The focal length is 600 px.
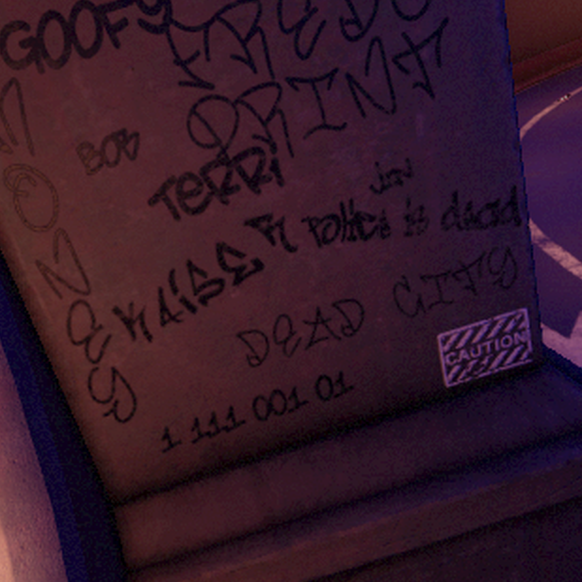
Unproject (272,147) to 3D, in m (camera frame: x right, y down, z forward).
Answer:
(-0.20, -1.20, 5.14)

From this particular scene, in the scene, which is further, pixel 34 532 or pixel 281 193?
pixel 281 193

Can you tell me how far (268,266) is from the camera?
548 cm

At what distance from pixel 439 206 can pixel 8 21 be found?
392 centimetres

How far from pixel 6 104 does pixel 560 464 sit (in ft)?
19.1

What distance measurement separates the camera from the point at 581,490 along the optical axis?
6213mm

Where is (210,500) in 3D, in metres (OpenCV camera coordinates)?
(-0.84, 2.08, 5.93)

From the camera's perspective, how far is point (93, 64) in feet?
15.0

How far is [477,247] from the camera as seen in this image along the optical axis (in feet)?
19.5

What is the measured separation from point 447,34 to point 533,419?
367 cm

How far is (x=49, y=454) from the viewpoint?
3.71 meters

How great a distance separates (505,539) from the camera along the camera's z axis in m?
6.61

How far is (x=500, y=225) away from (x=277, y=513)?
3408 mm

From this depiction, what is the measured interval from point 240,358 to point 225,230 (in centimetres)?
125

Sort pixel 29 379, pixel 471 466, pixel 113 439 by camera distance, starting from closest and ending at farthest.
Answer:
pixel 29 379
pixel 113 439
pixel 471 466

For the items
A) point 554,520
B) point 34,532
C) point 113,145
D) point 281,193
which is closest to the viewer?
point 34,532

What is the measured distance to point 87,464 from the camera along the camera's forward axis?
542 cm

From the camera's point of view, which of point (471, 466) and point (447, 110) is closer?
point (447, 110)

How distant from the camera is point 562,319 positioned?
16.5 meters

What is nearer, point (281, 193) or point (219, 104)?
point (219, 104)

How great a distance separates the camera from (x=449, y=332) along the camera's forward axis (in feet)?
20.2

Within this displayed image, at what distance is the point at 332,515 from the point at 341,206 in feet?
9.58

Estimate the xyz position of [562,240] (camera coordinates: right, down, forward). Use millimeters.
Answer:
(8281, -1594, 20934)
